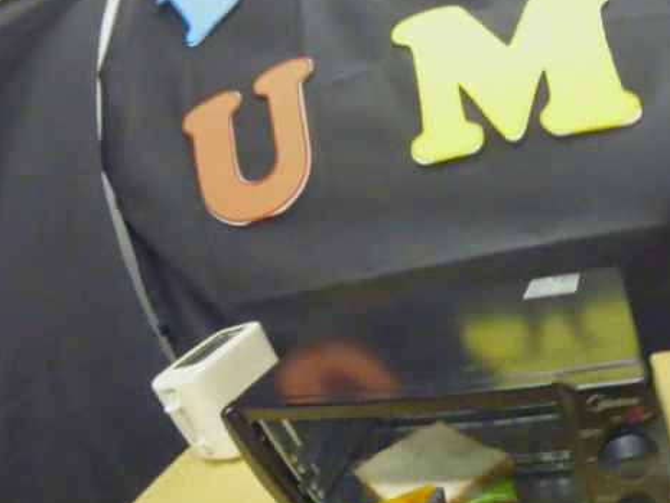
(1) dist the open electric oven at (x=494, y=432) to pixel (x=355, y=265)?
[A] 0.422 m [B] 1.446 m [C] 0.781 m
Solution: A
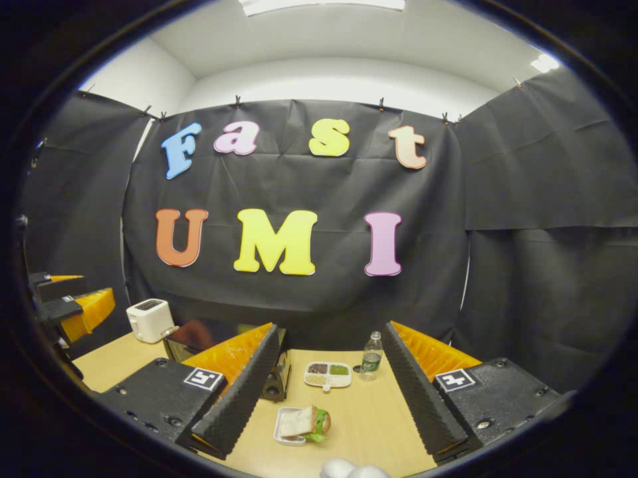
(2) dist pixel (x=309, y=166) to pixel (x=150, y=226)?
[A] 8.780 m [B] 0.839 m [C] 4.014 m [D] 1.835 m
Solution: B
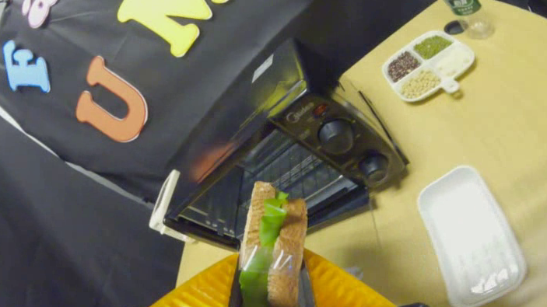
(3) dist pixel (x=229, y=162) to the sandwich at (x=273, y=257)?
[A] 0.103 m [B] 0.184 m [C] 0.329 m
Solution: B
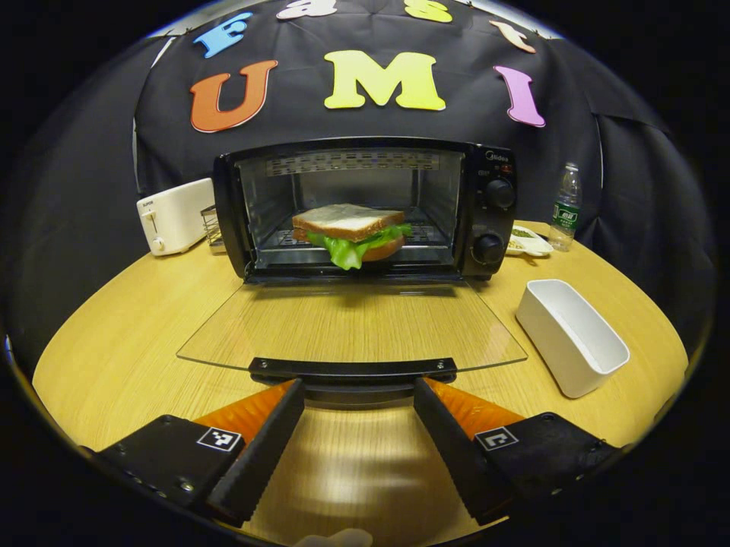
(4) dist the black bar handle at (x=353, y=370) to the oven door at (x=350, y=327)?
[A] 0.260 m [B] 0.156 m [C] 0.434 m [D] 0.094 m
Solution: D
